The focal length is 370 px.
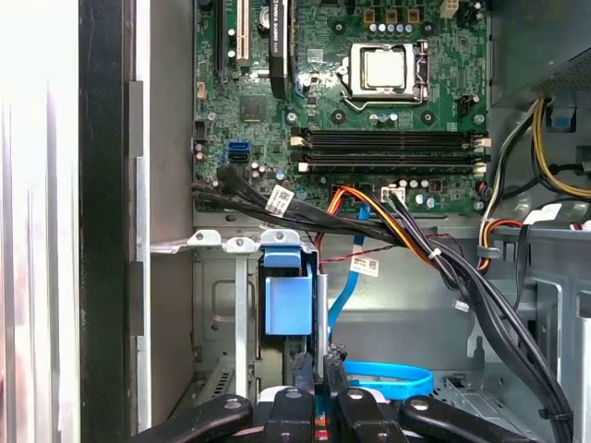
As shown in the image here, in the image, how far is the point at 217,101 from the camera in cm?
30.2

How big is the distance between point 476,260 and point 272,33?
24.1 cm

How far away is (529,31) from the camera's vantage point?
0.863ft

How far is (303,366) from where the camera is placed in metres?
0.150

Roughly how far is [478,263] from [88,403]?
0.273m

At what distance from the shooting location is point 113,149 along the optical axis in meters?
0.147

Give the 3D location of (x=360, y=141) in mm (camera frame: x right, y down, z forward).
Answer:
(54, -69, 296)

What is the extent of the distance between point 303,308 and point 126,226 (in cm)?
8.3

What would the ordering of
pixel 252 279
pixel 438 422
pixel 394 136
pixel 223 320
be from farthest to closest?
pixel 223 320
pixel 394 136
pixel 252 279
pixel 438 422

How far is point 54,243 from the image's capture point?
1.056ft

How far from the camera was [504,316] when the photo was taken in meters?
0.225

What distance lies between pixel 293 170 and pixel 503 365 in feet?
0.750

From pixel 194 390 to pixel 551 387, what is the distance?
23.4cm

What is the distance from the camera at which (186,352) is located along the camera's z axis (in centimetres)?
28.6

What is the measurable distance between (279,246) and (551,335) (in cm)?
25.9

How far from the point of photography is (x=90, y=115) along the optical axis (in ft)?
0.481

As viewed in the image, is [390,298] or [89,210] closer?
[89,210]

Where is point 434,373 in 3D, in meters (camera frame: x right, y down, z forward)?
(0.125, 0.131, 0.324)

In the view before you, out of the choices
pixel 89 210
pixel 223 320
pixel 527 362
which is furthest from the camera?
pixel 223 320

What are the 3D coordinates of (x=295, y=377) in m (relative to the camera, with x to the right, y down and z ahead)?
(0.000, 0.059, 0.143)

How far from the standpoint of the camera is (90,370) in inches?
5.83

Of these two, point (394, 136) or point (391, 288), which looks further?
point (391, 288)

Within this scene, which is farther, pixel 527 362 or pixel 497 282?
pixel 497 282
